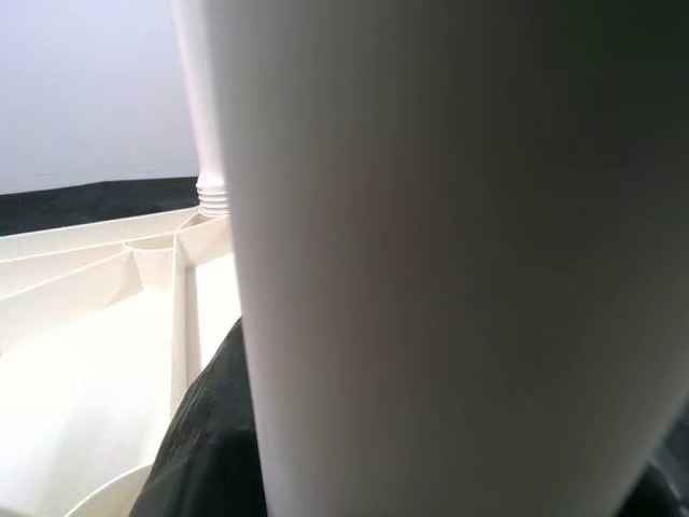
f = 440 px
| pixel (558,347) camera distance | 3 inches |
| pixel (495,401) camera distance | 3 inches |
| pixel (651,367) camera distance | 3 inches |
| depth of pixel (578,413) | 3 inches |
